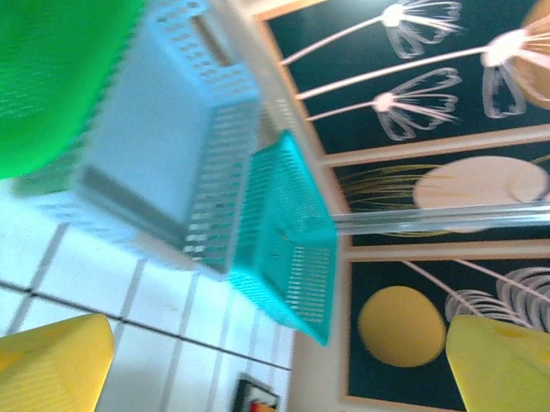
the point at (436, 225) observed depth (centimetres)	82.2
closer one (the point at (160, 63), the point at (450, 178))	point at (160, 63)
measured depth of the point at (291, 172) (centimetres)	60.8
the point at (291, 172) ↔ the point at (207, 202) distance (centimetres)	21.2
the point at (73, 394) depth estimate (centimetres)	7.8
